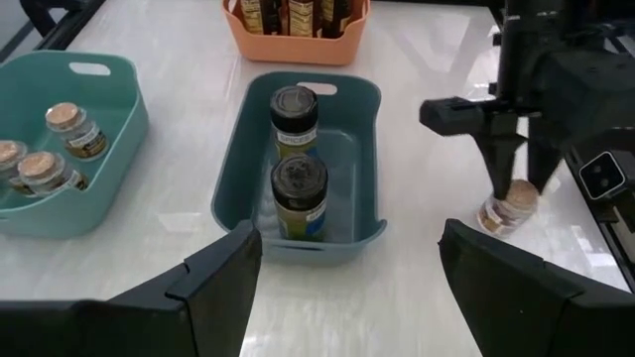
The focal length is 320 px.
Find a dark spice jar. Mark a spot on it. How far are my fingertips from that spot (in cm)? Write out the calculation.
Where the fingertips would meet: pixel (350, 237), depth: about 11.0 cm
Dark spice jar: pixel (299, 174), depth: about 24.6 cm
Ahead = object depth - fingertip depth = 24.6 - 11.0 = 13.6 cm
Right of the fingertips: about -2.6 cm
Down from the fingertips: about -2.5 cm
Straight-line distance = sqrt(ahead^2 + right^2 + down^2) = sqrt(13.6^2 + (-2.6)^2 + (-2.5)^2) = 14.1 cm
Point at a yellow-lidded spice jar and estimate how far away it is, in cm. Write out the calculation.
Position in the image: (77, 130)
Opposite edges: (64, 141), (90, 119)
Size in pixels = sqrt((90 - 64)^2 + (141 - 119)^2) = 34 px
True size: about 3.4 cm
Depth = focal length * true size / size in pixels = 320 * 3.4 / 34 = 32.0 cm
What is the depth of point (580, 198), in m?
0.372
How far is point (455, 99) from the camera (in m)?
0.272
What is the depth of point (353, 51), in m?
0.471
